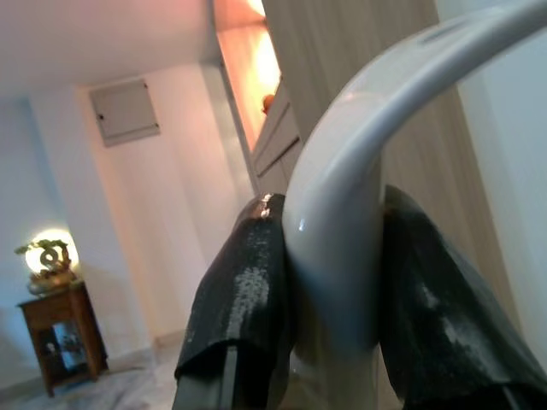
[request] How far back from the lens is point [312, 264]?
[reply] Its depth is about 0.066 metres.
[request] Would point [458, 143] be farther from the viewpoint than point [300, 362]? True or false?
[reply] true
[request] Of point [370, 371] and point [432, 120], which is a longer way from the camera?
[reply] Point [432, 120] is the farther one.
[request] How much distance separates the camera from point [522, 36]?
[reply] Roughly 0.079 metres from the viewpoint.
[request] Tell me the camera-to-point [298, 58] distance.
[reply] Roughly 0.869 metres.
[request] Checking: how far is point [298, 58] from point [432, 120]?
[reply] It comes to 0.377 metres.
